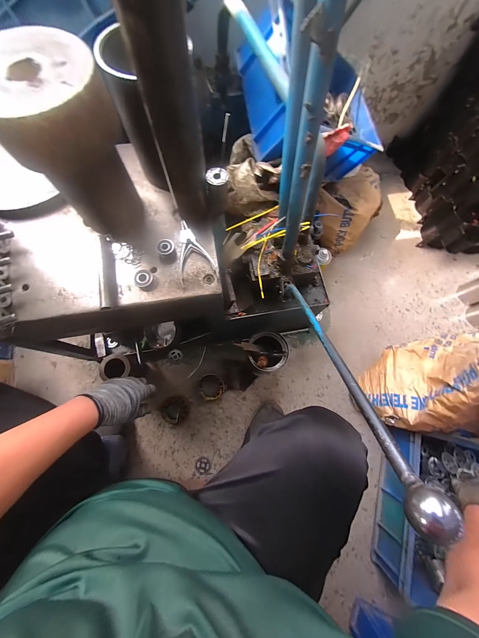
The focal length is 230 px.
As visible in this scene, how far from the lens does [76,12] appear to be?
39.2 centimetres

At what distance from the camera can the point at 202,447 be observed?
0.747 m

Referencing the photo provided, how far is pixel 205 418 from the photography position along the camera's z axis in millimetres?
768

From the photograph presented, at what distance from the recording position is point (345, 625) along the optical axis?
0.633 m

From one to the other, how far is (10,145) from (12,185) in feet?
0.994

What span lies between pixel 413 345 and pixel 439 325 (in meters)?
0.313

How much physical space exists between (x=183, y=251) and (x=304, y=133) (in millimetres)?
257

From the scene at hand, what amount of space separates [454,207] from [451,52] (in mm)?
505

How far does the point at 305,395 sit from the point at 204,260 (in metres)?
0.594

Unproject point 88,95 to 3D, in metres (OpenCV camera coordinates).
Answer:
(-0.168, -0.248, 0.260)

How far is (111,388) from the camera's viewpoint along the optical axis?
444 millimetres

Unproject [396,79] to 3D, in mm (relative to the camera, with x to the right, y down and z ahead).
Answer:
(566, -863, 846)

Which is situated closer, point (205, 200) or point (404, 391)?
point (205, 200)

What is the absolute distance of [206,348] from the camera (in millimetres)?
825

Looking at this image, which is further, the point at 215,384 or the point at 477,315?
the point at 477,315

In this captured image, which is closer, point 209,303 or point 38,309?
point 38,309

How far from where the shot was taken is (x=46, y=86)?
0.254m

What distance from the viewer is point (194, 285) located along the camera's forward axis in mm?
427

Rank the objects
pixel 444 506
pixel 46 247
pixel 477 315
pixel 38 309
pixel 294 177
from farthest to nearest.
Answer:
pixel 477 315
pixel 46 247
pixel 38 309
pixel 294 177
pixel 444 506

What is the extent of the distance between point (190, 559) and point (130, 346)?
65.9cm

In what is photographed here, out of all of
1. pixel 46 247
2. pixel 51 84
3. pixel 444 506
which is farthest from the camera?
pixel 46 247

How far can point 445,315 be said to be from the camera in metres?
0.903

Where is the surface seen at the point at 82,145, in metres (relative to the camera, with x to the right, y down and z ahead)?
(-0.192, -0.212, 0.286)
